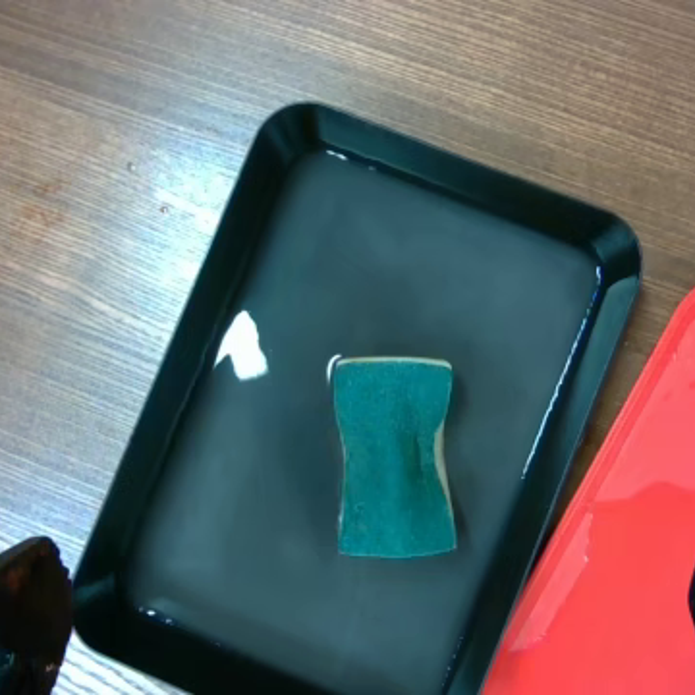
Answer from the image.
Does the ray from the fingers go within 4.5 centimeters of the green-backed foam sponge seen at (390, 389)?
No

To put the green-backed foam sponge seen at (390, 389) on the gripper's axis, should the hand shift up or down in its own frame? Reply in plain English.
It's down in the gripper's frame.

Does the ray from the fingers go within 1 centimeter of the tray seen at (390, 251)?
No

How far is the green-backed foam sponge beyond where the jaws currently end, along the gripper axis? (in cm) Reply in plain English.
17.7 centimeters ahead.

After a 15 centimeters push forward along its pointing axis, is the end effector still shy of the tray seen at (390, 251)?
Yes

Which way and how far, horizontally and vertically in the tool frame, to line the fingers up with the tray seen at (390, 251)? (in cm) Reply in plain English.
It's 0.5 centimeters to the right and 2.5 centimeters down.

